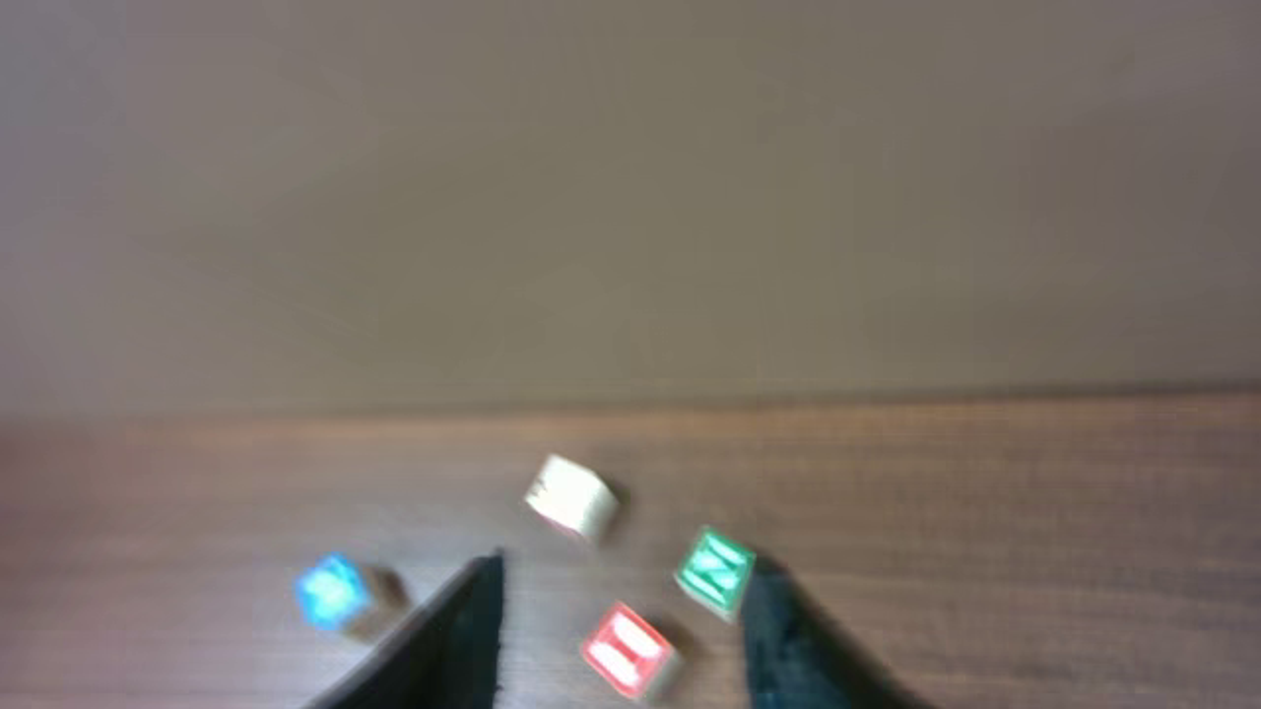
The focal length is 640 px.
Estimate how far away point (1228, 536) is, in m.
0.29
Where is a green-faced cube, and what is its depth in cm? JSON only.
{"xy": [716, 570], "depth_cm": 31.2}
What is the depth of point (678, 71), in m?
0.21
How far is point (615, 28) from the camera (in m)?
0.20
